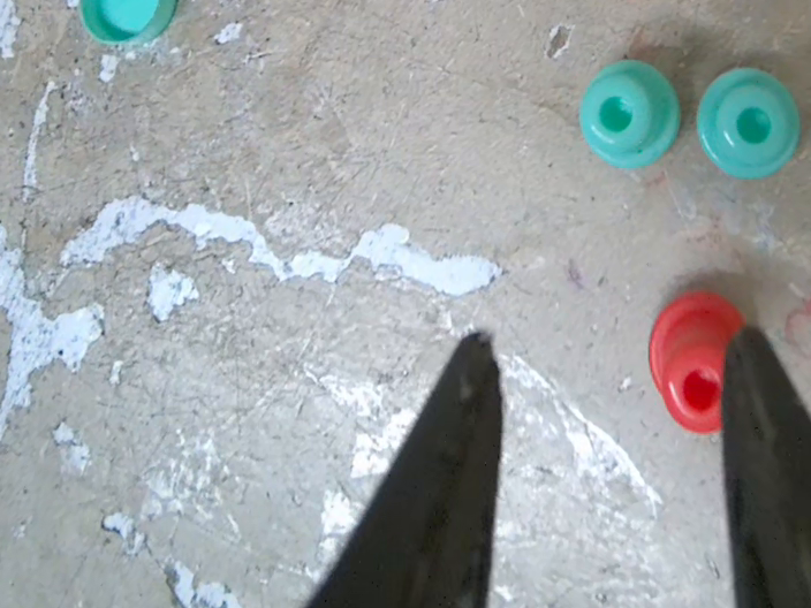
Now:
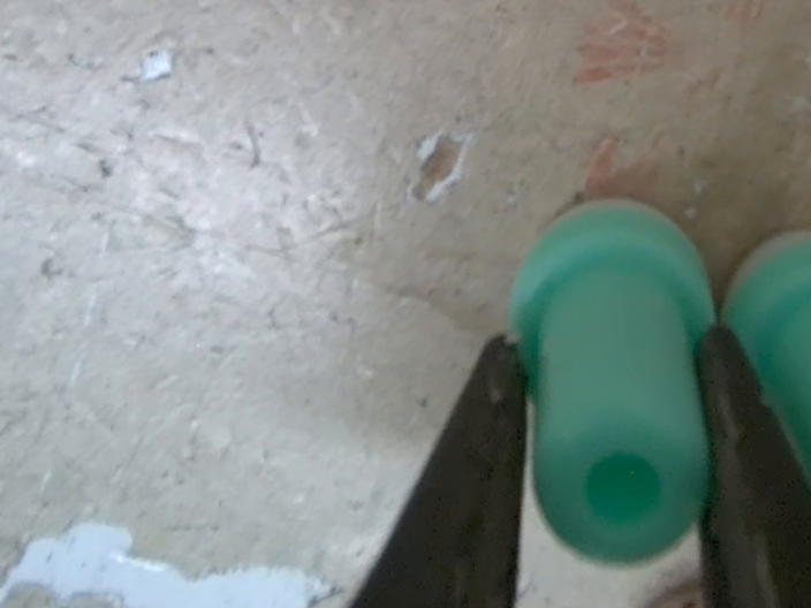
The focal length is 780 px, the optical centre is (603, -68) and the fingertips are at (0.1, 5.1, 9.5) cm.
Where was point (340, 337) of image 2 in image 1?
[511, 128]
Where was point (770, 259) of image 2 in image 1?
[717, 77]
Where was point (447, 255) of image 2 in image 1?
[563, 86]
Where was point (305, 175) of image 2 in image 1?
[499, 45]
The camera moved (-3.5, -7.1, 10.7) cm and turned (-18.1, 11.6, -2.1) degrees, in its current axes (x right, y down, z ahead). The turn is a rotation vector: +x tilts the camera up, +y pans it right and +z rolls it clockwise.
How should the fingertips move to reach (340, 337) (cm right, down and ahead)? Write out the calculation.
In image 1: (511, 128)
Lens distortion: small
Without the rotation = (511, 128) rotated by (18.1, -11.6, 2.1) degrees = (346, -127)
Disparity in y = -127 − 337 = -464 px
Pixels from centre = -127 − (-68) = -59 px
Depth = (focal length × move down − pixels from centre × move ahead) / disparity = (780 × (-7.1) − (-59) × 10.7) / (-464) = (-5538 − (-631.3)) / (-464) = -4906.7 / (-464) = 10.6 cm
Right of the camera ≈ -3.6 cm
Down from the camera ≈ 5.2 cm
Offset = (right, down, depth) − fingertips = (-3.6, 5.2, 10.6) − (0.1, 5.1, 9.5) = (-3.7, 0.1, 1.1) cm
Is that point where the fingertips would close? maybe
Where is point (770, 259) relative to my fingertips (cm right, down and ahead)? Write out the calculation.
In image 1: (717, 77)
Lens distortion: small
Without the rotation = (717, 77) rotated by (18.1, -11.6, 2.1) degrees = (556, -171)
Disparity in y = -171 − 259 = -430 px
Pixels from centre = -171 − (-68) = -103 px
Depth = (focal length × move down − pixels from centre × move ahead) / disparity = (780 × (-7.1) − (-103) × 10.7) / (-430) = (-5538 − (-1102.1)) / (-430) = -4435.9 / (-430) = 10.3 cm
Right of the camera ≈ 2.2 cm
Down from the camera ≈ 4.0 cm
Offset = (right, down, depth) − fingertips = (2.2, 4.0, 10.3) − (0.1, 5.1, 9.5) = (2.1, -1.1, 0.8) cm
Is that point where the fingertips would close? maybe
